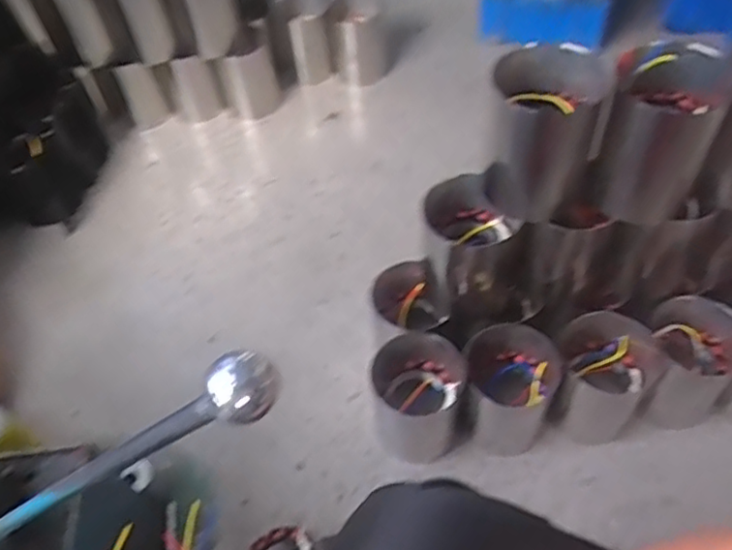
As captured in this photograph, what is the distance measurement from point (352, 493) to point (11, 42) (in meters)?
1.090

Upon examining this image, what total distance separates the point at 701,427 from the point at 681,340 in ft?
0.415

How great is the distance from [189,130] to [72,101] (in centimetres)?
26.5

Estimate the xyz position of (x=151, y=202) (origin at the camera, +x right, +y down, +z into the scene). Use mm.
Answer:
(-411, -138, 1233)

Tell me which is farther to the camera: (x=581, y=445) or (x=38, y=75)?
(x=38, y=75)

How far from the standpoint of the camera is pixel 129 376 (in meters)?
1.017

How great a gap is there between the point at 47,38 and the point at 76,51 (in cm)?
6.0

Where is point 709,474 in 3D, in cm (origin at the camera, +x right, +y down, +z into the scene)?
(47.3, 27.6, 88.8)

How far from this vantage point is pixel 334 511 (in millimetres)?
875

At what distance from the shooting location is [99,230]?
47.71 inches

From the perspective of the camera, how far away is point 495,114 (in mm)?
707

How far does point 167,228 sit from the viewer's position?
1.201 meters

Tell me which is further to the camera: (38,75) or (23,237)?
(38,75)

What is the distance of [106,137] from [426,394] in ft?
3.009

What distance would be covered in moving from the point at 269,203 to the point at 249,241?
0.084 metres

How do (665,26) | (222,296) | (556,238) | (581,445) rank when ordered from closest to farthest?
1. (556,238)
2. (581,445)
3. (222,296)
4. (665,26)

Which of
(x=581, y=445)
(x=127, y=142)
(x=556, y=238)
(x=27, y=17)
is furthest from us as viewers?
(x=127, y=142)

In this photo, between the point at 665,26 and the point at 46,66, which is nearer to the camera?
the point at 46,66

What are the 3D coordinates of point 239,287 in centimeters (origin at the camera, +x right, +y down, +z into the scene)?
(-21.9, 2.1, 111.6)

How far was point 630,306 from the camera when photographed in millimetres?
910

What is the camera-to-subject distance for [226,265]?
1.150 metres

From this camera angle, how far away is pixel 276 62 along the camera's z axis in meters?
1.477

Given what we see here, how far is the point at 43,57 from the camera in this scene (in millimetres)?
1315
